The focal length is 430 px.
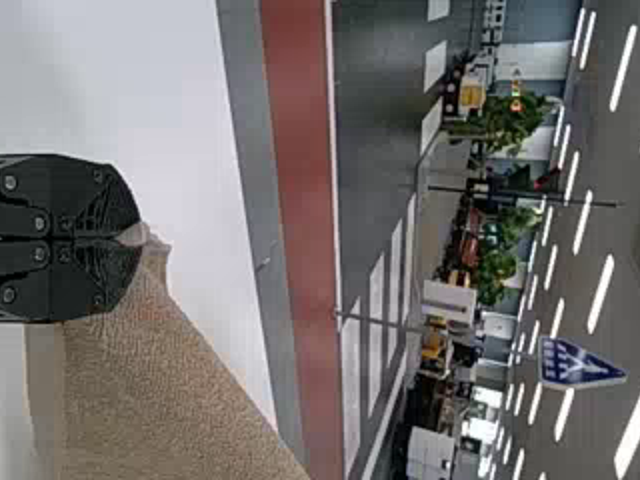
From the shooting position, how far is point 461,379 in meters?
10.03

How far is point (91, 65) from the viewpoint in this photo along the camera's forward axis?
0.33 metres

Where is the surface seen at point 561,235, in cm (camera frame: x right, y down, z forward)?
(523.6, -10.9, 983.4)

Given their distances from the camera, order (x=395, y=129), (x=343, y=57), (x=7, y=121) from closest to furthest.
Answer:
(x=7, y=121) → (x=343, y=57) → (x=395, y=129)

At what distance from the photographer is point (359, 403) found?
5033mm

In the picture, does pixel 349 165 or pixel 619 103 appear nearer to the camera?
pixel 349 165

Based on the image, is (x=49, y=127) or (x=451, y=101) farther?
(x=451, y=101)

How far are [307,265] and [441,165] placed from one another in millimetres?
5678

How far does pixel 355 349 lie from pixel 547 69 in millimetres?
11768

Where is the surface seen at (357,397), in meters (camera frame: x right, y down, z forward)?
(0.409, 1.773, 4.934)

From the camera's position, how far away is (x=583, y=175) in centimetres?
891.8

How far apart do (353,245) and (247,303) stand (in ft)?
11.23

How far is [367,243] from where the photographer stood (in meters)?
4.42

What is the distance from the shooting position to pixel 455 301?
752.7cm

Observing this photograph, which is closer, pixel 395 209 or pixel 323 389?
pixel 323 389

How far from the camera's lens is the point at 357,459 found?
535.9 centimetres

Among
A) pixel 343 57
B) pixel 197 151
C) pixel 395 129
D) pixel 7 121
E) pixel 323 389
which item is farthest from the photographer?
pixel 395 129

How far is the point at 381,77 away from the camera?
4155mm

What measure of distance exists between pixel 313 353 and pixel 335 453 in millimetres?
1690

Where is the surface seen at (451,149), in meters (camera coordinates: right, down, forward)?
(2.631, -1.844, 8.975)

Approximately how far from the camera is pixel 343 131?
11.111 feet

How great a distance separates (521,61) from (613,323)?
9.68m

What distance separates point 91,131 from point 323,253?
2982 mm
